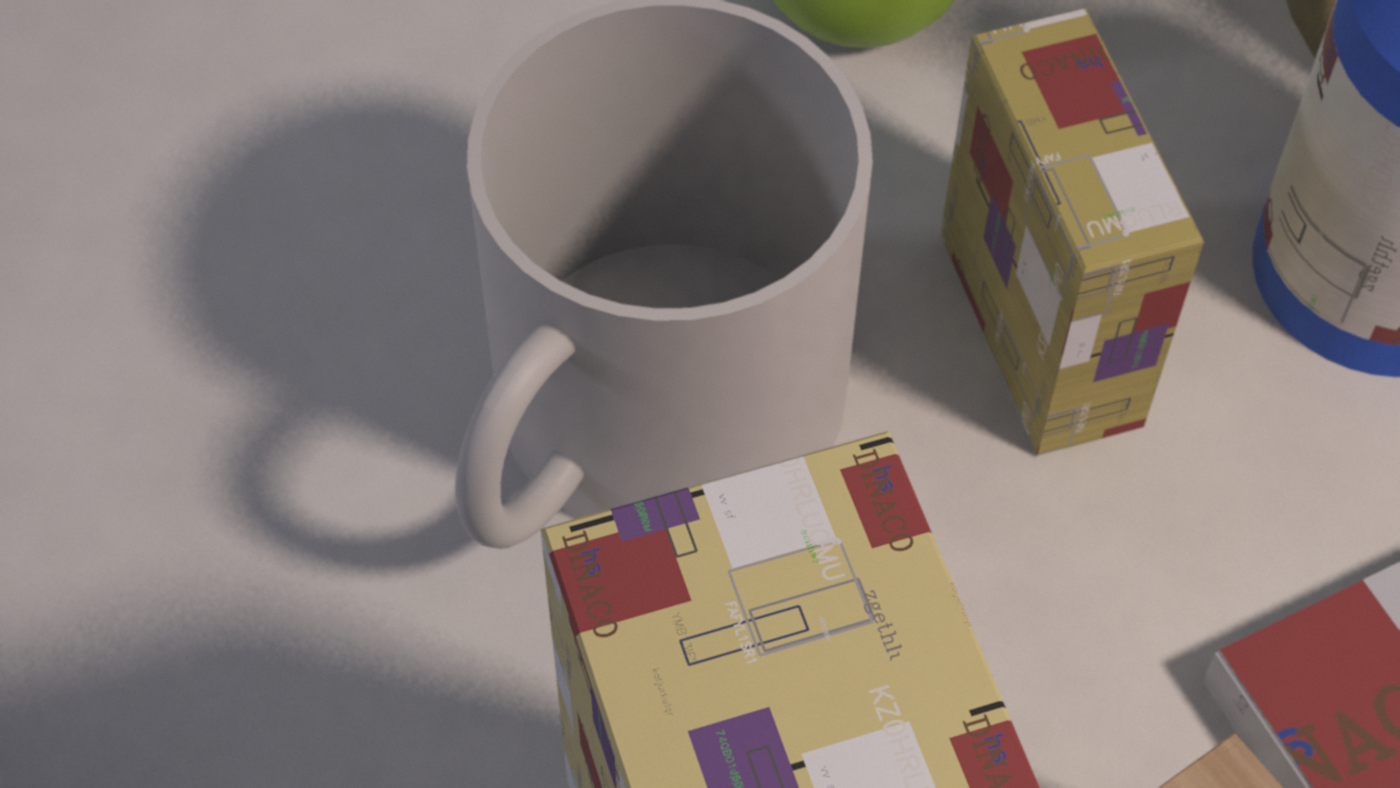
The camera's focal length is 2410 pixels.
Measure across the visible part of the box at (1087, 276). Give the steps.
True size ≈ 10.6 cm
Endpoints: (981, 33), (1148, 413)
Size in the image = √((1148 − 981)² + (413 − 33)²) = 415 px
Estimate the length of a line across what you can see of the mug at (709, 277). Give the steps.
True size ≈ 8.5 cm
Endpoints: (480, 269), (858, 283)
Size in the image = √((858 − 480)² + (283 − 269)²) = 378 px
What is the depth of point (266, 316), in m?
0.629
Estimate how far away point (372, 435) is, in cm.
61.1
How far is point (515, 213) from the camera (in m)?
0.584
